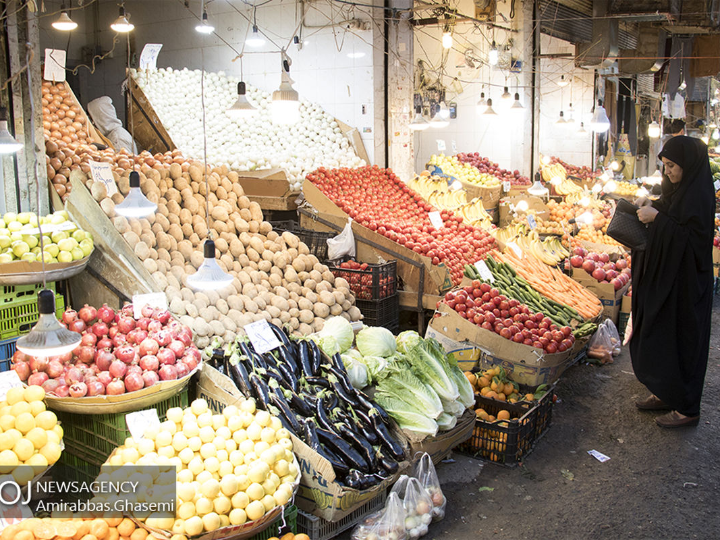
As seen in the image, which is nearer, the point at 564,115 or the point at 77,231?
the point at 77,231

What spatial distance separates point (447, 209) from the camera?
9263 mm

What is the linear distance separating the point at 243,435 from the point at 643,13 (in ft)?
39.5

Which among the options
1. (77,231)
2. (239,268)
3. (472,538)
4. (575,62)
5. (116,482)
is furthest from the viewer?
(575,62)

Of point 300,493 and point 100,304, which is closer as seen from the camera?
point 300,493

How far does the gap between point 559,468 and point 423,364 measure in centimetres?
125

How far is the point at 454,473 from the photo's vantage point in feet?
14.5

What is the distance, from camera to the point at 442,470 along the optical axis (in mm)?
4463

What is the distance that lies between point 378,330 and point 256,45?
7029 millimetres

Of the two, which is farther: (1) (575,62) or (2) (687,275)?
(1) (575,62)

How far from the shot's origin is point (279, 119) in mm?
5755

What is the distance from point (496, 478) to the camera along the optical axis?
14.3 ft

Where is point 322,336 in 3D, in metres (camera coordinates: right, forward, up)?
(-0.28, 4.85, -0.50)

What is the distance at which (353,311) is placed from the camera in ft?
18.9

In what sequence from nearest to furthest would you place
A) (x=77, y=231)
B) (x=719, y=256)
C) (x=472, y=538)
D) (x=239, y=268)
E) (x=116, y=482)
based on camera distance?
(x=116, y=482)
(x=472, y=538)
(x=77, y=231)
(x=239, y=268)
(x=719, y=256)

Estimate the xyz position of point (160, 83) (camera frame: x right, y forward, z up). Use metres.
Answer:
(-3.16, 10.20, 2.96)

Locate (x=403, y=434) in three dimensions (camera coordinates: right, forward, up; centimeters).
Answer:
(27, 398, -101)

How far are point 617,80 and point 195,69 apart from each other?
38.7 feet

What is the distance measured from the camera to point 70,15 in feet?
42.5

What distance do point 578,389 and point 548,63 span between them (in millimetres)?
10884

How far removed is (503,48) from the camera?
512 inches

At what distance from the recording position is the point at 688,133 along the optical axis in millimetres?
21941

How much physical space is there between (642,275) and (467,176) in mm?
6438
